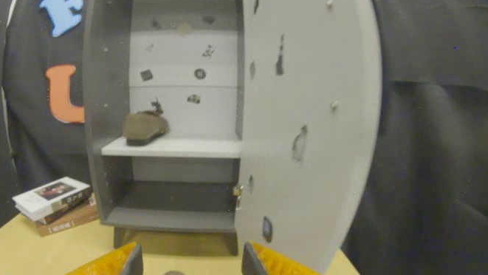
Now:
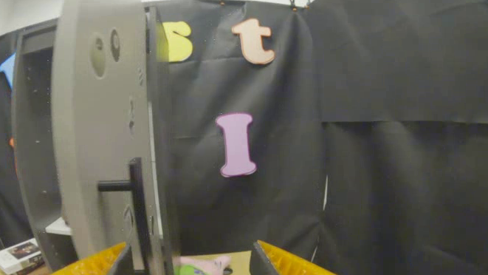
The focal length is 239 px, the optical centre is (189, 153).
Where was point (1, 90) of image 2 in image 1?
[41, 25]
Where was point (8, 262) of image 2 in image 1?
[36, 204]
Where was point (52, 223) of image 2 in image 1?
[110, 143]
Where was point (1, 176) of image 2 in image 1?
[31, 111]
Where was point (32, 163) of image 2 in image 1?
[99, 74]
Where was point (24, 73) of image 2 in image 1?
out of view
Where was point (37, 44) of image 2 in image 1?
out of view
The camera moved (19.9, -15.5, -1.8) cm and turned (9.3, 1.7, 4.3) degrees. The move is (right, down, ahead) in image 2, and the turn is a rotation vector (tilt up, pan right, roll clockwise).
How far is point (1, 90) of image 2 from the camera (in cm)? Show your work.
Match in image 1: (41, 25)
Lens distortion: too large to triangulate
Depth ≈ 90.9 cm
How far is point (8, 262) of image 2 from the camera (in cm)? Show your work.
Match in image 1: (36, 204)
Lens distortion: too large to triangulate
Depth ≈ 62.0 cm
